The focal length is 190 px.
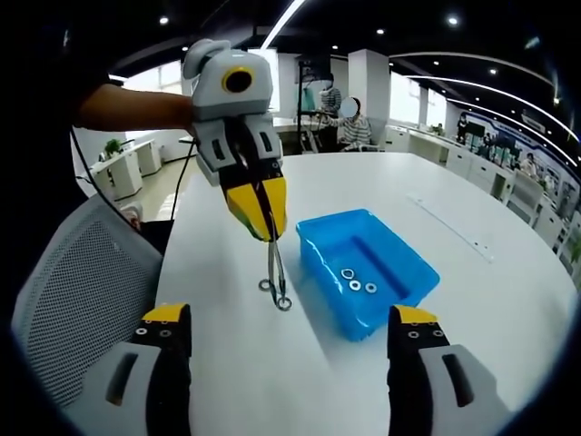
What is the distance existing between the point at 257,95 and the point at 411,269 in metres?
0.264

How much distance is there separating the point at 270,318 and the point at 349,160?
2.252 feet

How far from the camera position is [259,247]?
0.982ft

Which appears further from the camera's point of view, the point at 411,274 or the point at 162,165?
the point at 162,165

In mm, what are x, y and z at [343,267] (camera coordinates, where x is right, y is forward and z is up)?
(73, 258, -63)

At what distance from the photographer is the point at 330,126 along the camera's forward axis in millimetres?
2201

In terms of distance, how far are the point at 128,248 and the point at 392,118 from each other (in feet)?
17.698

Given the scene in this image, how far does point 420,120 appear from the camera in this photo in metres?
4.164

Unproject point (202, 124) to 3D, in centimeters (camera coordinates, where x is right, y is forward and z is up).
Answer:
(-8.4, 15.0, 9.2)

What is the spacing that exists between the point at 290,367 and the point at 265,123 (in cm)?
24.3

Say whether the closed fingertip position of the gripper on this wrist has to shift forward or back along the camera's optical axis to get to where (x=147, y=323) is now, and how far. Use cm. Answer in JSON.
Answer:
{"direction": "back", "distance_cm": 5.6}

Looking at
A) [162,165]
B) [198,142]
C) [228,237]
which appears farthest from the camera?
[162,165]

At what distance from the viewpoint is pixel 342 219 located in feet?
0.934

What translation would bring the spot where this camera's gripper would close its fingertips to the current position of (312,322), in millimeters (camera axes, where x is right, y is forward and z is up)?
(19, 66, -50)

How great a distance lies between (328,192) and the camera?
0.466 m

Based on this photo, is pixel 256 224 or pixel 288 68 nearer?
pixel 256 224

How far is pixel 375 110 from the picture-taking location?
11.311 feet

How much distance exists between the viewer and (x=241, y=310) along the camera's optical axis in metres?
0.204

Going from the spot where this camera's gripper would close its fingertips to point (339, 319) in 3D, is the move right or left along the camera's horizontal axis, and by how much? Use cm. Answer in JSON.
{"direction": "right", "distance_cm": 4.8}

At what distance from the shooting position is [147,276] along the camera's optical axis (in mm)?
232

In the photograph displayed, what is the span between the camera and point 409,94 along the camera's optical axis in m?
3.684

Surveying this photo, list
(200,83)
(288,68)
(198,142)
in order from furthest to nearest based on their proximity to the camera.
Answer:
(288,68), (198,142), (200,83)

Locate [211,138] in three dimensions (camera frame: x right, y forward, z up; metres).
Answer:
(-0.073, 0.150, 0.075)

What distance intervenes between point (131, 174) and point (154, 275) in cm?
328.4

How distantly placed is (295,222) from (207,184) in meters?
0.328

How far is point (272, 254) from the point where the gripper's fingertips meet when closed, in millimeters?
52
